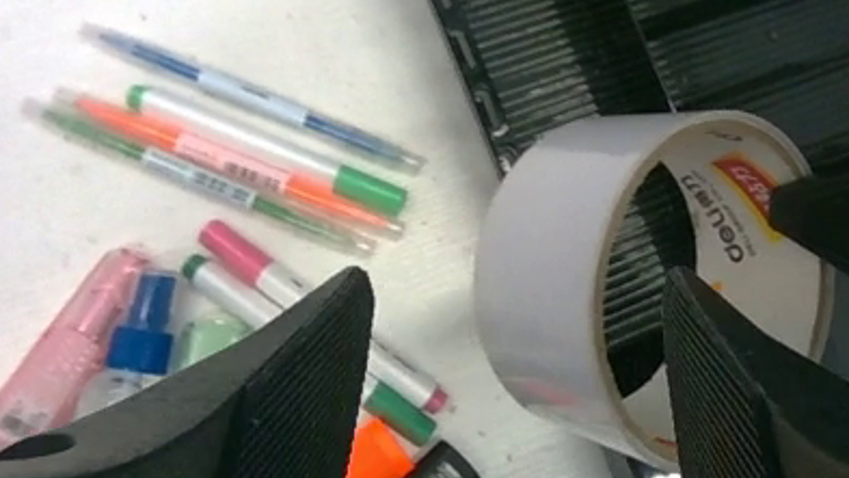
Where would you grab the blue-capped bottle at [139, 349], its right or left side, to pull it in toward the middle of the image?

right

Is the blue-capped bottle at [139, 349]'s pixel x-coordinate greater than half the image width?

no

